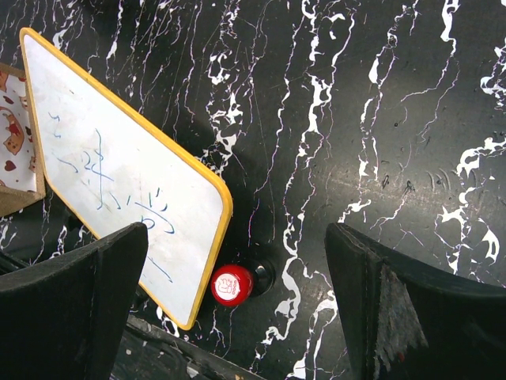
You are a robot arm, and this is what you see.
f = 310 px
### Which is closer to your fingertips, the bag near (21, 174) or the whiteboard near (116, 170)?
The whiteboard

